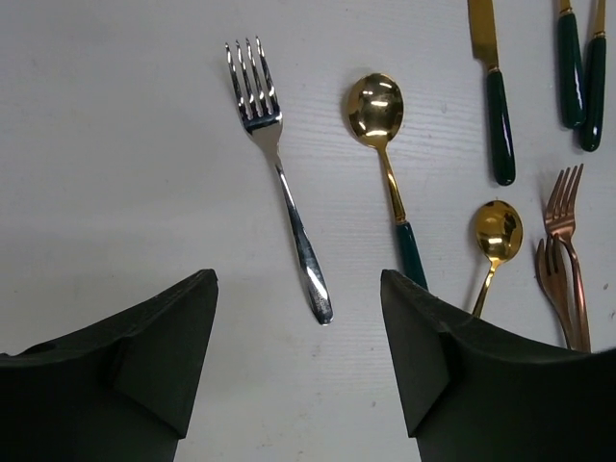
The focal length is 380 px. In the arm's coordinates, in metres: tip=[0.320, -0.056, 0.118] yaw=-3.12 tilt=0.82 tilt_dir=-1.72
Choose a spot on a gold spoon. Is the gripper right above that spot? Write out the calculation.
Gold spoon: pixel (499, 233)
Spot straight below the gripper: (273, 246)
Error right in the picture ≈ 0.168 m
Error up in the picture ≈ 0.006 m
Picture right, in the arm's axes = (cos(yaw), sin(yaw)) = (cos(-3.12), sin(-3.12)) = (-1.000, -0.022)
Picture up, in the arm's axes = (-sin(yaw), cos(yaw)) = (0.022, -1.000)
Move = error right × picture right + error up × picture up = 0.168 × (-1.000, -0.022) + 0.006 × (0.022, -1.000) = (-0.168, -0.010) m
Target = tip + move = (0.320, -0.056) + (-0.168, -0.010) = (0.152, -0.066) m
Length of the move = √((-0.168)² + (-0.010)²) = 0.168 m
Lined up (within 0.02 m)? 0.168 ≥ 0.02, so no
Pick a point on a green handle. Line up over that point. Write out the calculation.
Green handle: pixel (503, 163)
Spot straight below the gripper: (273, 246)
Error right in the picture ≈ 0.167 m
Error up in the picture ≈ 0.057 m
Picture right, in the arm's axes = (cos(yaw), sin(yaw)) = (cos(-3.12), sin(-3.12)) = (-1.000, -0.022)
Picture up, in the arm's axes = (-sin(yaw), cos(yaw)) = (0.022, -1.000)
Move = error right × picture right + error up × picture up = 0.167 × (-1.000, -0.022) + 0.057 × (0.022, -1.000) = (-0.166, -0.061) m
Target = tip + move = (0.320, -0.056) + (-0.166, -0.061) = (0.154, -0.117) m
Length of the move = √((-0.166)² + (-0.061)²) = 0.177 m
Lined up to begin with (within 0.02 m)? 0.177 ≥ 0.02, so no
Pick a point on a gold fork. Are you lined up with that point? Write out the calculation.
Gold fork: pixel (559, 218)
Spot straight below the gripper: (273, 246)
Error right in the picture ≈ 0.224 m
Error up in the picture ≈ 0.016 m
Picture right, in the arm's axes = (cos(yaw), sin(yaw)) = (cos(-3.12), sin(-3.12)) = (-1.000, -0.022)
Picture up, in the arm's axes = (-sin(yaw), cos(yaw)) = (0.022, -1.000)
Move = error right × picture right + error up × picture up = 0.224 × (-1.000, -0.022) + 0.016 × (0.022, -1.000) = (-0.224, -0.021) m
Target = tip + move = (0.320, -0.056) + (-0.224, -0.021) = (0.096, -0.077) m
Length of the move = √((-0.224)² + (-0.021)²) = 0.225 m
Lined up (within 0.02 m)? 0.225 ≥ 0.02, so no
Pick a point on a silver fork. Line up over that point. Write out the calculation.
Silver fork: pixel (260, 113)
Spot straight below the gripper: (273, 246)
Error right in the picture ≈ -0.008 m
Error up in the picture ≈ 0.088 m
Picture right, in the arm's axes = (cos(yaw), sin(yaw)) = (cos(-3.12), sin(-3.12)) = (-1.000, -0.022)
Picture up, in the arm's axes = (-sin(yaw), cos(yaw)) = (0.022, -1.000)
Move = error right × picture right + error up × picture up = -0.008 × (-1.000, -0.022) + 0.088 × (0.022, -1.000) = (0.010, -0.088) m
Target = tip + move = (0.320, -0.056) + (0.010, -0.088) = (0.330, -0.144) m
Length of the move = √(0.010² + (-0.088)²) = 0.089 m
Lined up to begin with (within 0.02 m)? 0.089 ≥ 0.02, so no
